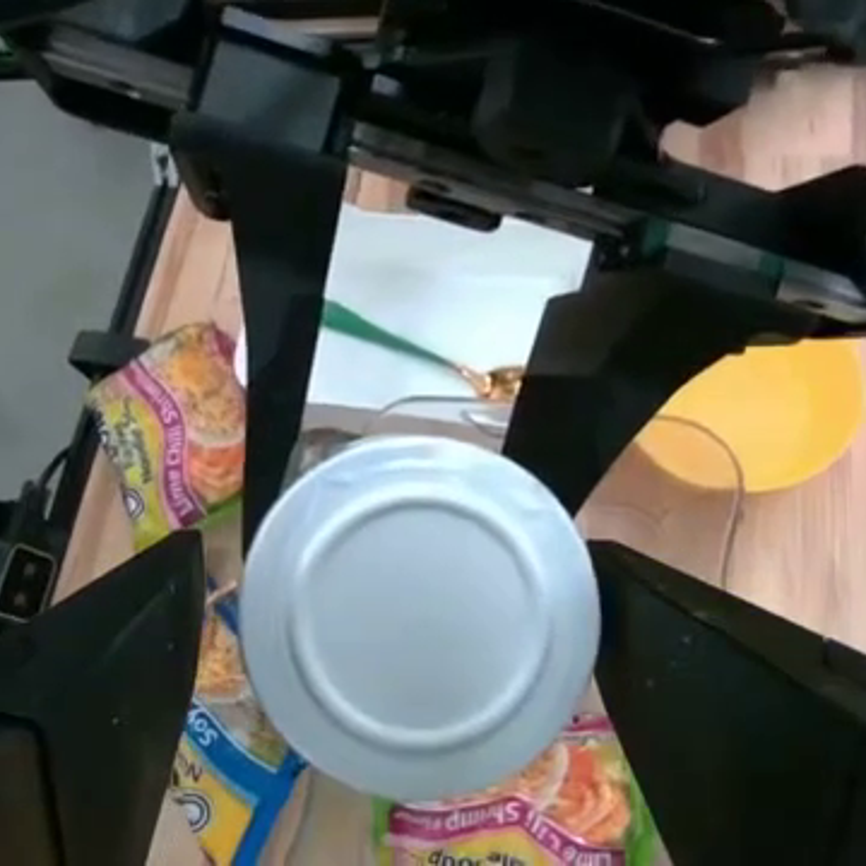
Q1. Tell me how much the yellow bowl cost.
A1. I can't tell what the yellow bowl cost from this photo.

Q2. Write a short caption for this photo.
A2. Gripper above a cluttered wooden table

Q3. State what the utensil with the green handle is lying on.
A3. It is lying on a white, sheet-like surface.

